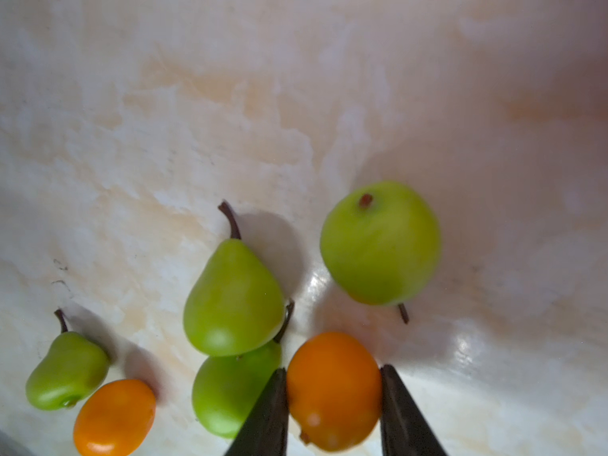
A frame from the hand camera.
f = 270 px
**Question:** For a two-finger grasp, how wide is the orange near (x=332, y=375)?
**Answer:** Side to side, the width of the orange near (x=332, y=375) is about 0.029 meters.

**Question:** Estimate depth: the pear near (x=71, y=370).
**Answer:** In this image, the depth of the pear near (x=71, y=370) is roughly 0.131 meters.

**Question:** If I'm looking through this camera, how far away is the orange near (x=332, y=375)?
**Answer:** The estimated depth of the orange near (x=332, y=375) from the camera is 0.080 meters.

